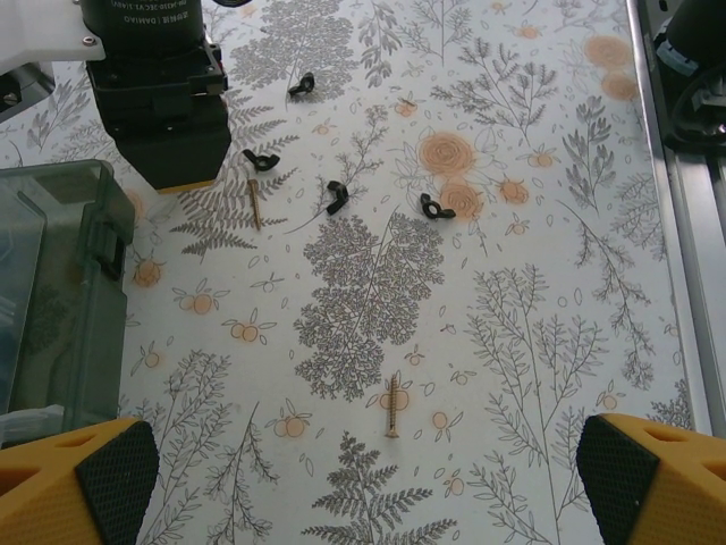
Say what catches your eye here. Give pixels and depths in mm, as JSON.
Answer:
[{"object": "slim brass screw", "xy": [391, 405], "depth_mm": 247}, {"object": "table", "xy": [533, 341], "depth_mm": 265}]

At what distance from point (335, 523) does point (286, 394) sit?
0.071 meters

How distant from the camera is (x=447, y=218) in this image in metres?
0.302

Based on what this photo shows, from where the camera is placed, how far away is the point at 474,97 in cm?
35.1

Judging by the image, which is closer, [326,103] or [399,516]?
[399,516]

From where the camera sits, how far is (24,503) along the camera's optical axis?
0.061 meters

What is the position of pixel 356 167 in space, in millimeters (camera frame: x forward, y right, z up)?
(322, -1, 76)

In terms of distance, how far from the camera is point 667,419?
0.804ft

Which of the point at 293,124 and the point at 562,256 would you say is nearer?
the point at 562,256

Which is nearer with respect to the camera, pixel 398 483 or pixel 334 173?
pixel 398 483

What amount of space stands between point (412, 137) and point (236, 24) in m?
0.198

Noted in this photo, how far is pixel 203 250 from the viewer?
293 mm

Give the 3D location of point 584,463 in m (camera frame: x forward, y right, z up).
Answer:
(0.092, 0.047, -0.040)

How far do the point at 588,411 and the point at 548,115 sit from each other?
221 mm

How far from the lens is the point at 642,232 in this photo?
11.67 inches

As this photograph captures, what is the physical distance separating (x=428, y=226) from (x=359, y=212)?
0.048m

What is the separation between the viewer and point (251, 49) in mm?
377

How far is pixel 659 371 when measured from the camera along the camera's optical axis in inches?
10.09
